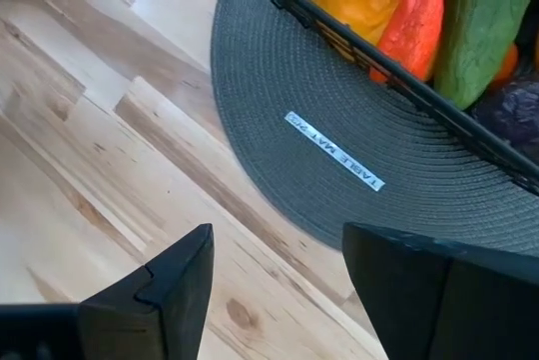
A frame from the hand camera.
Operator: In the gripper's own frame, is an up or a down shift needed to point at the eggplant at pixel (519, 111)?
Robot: up
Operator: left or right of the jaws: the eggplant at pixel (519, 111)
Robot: right
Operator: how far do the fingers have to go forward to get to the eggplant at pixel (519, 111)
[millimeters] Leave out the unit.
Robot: 93
